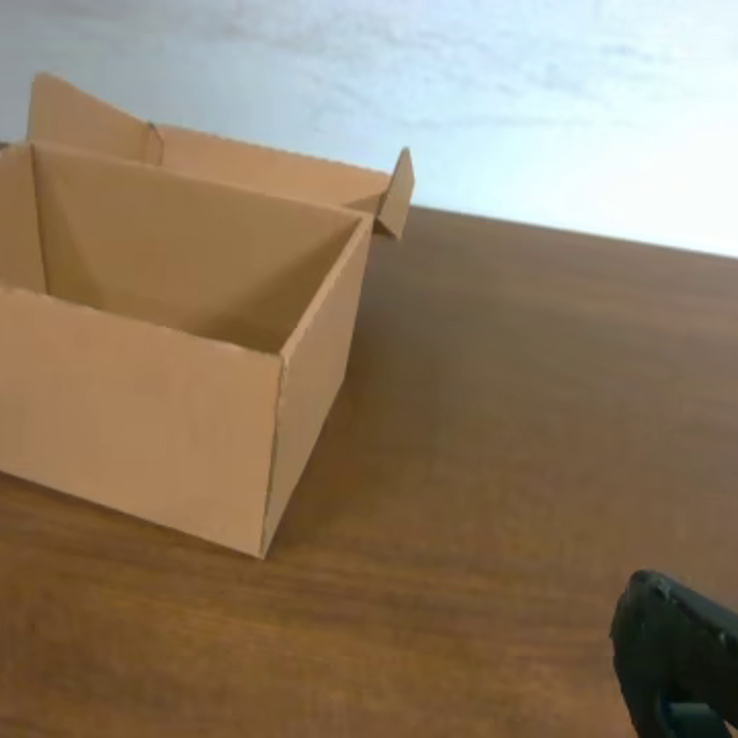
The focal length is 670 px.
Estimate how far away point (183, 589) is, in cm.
25.9
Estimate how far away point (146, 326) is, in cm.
22.1
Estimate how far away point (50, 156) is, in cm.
34.6
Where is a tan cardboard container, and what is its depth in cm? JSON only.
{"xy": [136, 372], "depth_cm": 23.4}
